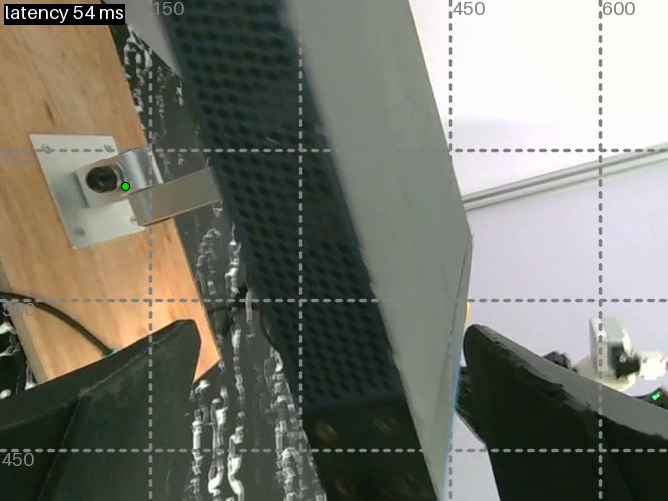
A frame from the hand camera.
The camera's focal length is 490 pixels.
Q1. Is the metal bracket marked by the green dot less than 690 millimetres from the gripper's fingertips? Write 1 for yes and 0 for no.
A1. 1

